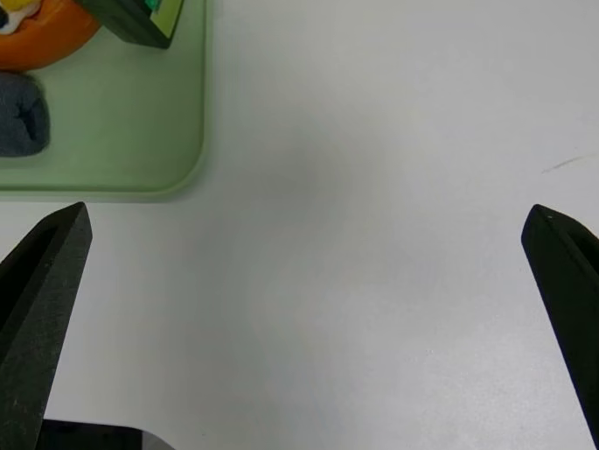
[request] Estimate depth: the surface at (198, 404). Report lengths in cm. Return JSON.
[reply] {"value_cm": 33.7}
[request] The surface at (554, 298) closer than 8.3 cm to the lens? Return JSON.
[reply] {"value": false}
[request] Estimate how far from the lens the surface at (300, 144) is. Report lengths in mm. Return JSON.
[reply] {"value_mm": 338}
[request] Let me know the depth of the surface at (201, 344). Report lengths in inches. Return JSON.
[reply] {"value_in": 13.3}
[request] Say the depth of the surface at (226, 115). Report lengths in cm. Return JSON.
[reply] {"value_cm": 34.3}
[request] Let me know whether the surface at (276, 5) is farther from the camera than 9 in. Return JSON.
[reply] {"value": true}
